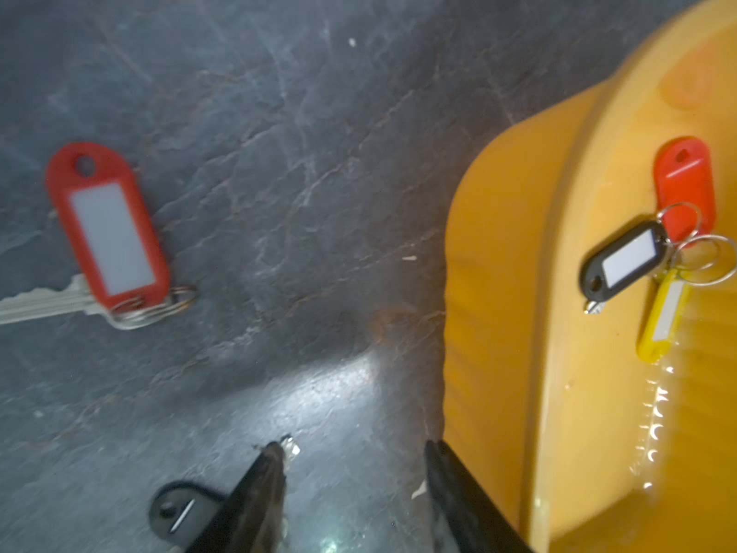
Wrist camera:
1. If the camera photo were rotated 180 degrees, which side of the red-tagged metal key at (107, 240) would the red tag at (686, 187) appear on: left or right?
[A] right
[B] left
B
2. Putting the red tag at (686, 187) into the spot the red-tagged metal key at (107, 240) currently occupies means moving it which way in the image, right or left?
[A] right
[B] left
B
